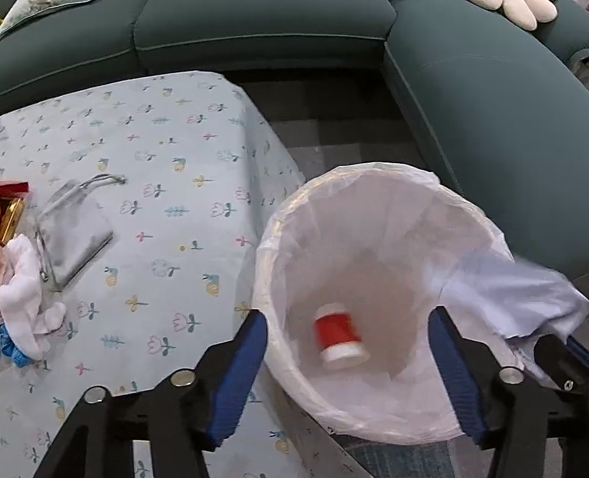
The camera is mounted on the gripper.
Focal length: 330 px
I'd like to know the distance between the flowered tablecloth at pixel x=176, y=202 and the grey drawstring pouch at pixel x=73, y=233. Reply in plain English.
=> The distance is about 0.115 m.
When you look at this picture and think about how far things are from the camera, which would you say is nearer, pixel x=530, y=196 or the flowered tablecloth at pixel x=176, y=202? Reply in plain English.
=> the flowered tablecloth at pixel x=176, y=202
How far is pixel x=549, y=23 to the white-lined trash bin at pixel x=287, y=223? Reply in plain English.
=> It comes to 1.370 m.
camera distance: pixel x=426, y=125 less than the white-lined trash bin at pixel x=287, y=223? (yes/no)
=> No
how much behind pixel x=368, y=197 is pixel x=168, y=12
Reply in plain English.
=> Depth difference is 0.301 m.
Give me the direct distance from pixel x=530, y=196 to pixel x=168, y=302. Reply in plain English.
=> That's roughly 0.538 m.
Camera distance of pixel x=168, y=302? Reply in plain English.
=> 0.255 m, roughly.
